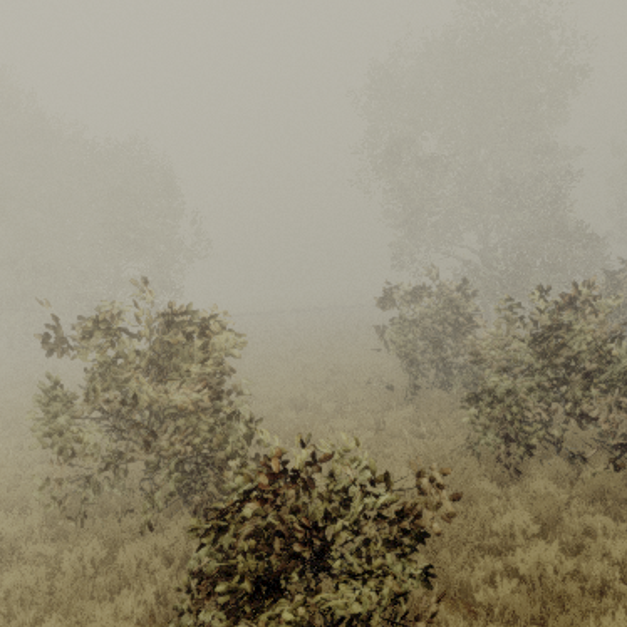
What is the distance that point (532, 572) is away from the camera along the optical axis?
655 centimetres

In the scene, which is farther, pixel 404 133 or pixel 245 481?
pixel 404 133

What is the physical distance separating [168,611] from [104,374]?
2.97 metres

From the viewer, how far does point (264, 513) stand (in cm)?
416

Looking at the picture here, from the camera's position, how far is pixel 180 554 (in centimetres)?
741

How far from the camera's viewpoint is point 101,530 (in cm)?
743

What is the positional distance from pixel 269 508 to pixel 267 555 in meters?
0.58

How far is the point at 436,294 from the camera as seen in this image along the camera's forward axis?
559 inches

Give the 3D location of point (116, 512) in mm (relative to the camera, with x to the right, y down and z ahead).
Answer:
(-3149, 3100, 8684)

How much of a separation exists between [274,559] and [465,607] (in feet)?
12.0

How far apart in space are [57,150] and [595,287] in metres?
29.1

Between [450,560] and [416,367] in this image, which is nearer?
[450,560]

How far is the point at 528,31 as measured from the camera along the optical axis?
83.5 feet

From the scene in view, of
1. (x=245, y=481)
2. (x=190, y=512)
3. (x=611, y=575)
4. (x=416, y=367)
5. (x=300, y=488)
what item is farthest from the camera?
(x=416, y=367)

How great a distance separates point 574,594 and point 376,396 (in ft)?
31.3

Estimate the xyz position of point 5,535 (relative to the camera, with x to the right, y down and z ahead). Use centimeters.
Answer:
(-435, 308, 764)

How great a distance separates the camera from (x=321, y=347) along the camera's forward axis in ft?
83.6

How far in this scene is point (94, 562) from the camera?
298 inches

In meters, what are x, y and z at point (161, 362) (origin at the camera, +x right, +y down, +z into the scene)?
(-2.28, 0.70, 7.99)

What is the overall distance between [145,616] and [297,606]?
364cm

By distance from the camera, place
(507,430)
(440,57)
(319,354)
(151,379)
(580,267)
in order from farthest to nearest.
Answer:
(580,267), (440,57), (319,354), (507,430), (151,379)

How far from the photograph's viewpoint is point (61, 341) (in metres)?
7.79

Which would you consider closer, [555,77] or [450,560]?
[450,560]
